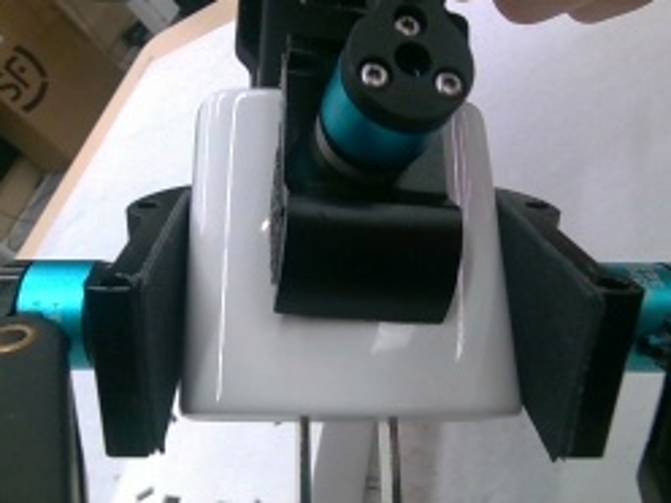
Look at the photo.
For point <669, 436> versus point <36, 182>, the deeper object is point <36, 182>.
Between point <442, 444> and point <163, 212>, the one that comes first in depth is point <163, 212>.
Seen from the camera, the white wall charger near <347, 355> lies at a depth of 0.09 m.
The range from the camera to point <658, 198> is 0.21 m.
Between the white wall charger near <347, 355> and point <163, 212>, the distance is 0.04 m.
